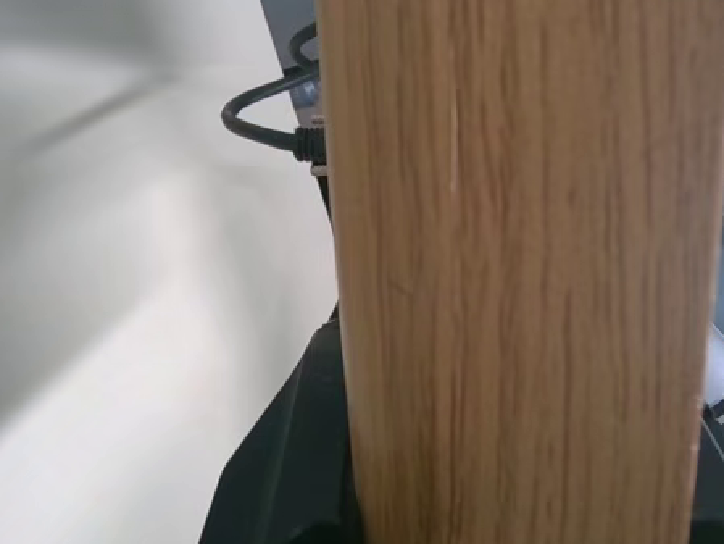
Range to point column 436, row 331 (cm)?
5.1 cm.
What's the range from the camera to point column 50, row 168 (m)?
It's roughly 0.241 m from the lens.
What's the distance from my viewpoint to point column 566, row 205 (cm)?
Looks like 4.8 cm.
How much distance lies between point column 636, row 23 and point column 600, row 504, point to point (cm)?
3.8 cm or so.
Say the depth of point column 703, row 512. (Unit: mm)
Approximately 54 mm.
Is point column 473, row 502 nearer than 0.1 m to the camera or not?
yes
